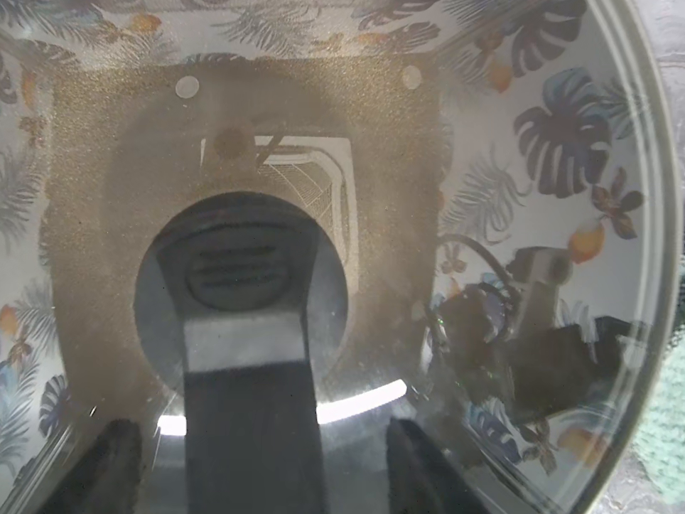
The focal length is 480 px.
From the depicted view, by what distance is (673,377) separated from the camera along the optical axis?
0.978ft

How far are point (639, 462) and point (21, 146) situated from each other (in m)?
0.385

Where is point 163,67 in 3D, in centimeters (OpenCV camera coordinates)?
(-9.1, -9.0, 22.2)

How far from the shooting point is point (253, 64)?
0.232 metres

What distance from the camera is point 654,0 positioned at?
0.260 meters

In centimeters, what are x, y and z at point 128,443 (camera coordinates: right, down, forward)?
(-4.5, 3.6, 9.9)

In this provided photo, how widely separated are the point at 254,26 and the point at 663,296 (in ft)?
0.654

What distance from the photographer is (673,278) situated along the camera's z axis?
191mm

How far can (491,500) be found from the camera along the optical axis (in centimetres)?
23.5

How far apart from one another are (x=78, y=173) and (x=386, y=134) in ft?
0.532

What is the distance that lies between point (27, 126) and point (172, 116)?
0.072 metres

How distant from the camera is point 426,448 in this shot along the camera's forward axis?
0.312 feet

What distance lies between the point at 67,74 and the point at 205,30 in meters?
0.073

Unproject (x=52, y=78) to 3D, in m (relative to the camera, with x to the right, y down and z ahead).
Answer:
(-0.145, -0.083, 0.210)

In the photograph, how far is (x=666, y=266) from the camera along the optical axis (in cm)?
19.1

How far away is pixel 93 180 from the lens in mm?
225

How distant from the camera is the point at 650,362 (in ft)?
0.647
